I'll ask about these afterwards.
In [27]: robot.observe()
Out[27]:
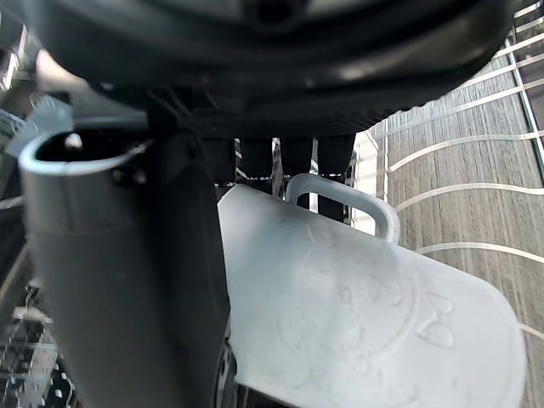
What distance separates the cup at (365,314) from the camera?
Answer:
7.6 cm
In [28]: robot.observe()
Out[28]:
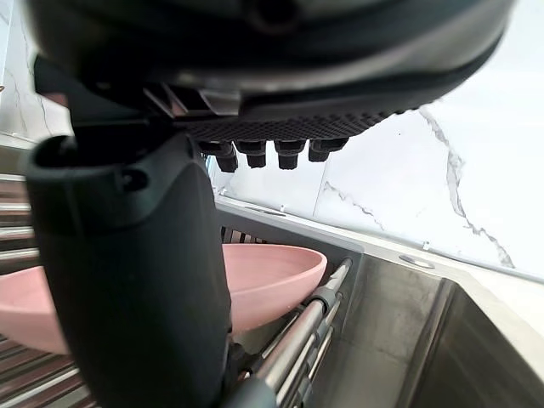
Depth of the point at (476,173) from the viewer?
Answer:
31.6 cm
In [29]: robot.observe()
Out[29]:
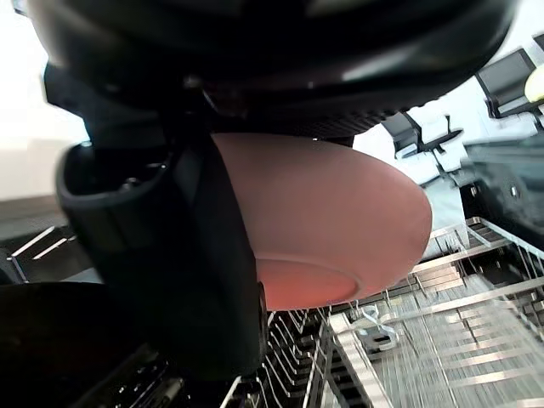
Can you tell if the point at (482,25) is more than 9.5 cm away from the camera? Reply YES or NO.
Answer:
NO
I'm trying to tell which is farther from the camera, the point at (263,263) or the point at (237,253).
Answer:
The point at (263,263)
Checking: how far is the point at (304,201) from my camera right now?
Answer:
8.0 cm
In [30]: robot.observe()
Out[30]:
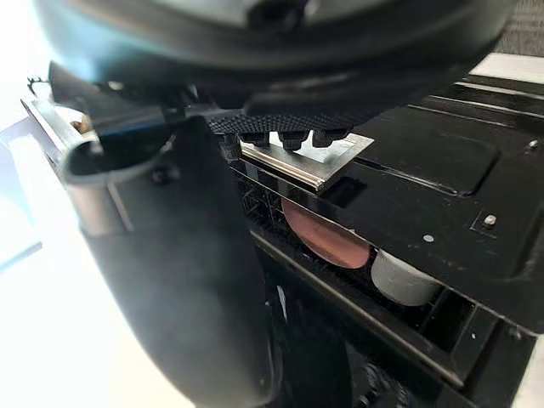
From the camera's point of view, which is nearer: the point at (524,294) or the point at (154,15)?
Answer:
The point at (154,15)
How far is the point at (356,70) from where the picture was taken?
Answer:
4.7 cm
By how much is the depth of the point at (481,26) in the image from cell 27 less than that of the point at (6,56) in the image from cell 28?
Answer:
73.4 cm
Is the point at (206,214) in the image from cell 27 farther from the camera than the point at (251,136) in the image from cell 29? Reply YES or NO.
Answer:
NO
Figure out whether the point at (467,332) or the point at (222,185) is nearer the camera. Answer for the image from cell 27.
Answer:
The point at (467,332)
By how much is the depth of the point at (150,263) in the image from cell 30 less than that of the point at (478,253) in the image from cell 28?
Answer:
26.3 cm
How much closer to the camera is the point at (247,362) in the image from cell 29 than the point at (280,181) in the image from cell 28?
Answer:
34.4 cm
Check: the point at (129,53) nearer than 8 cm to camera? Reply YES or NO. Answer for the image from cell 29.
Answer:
YES
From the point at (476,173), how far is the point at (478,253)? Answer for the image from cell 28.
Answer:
9.9 cm
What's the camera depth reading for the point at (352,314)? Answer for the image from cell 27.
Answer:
7.6 cm
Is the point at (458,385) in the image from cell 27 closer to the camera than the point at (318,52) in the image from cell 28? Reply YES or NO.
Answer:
NO
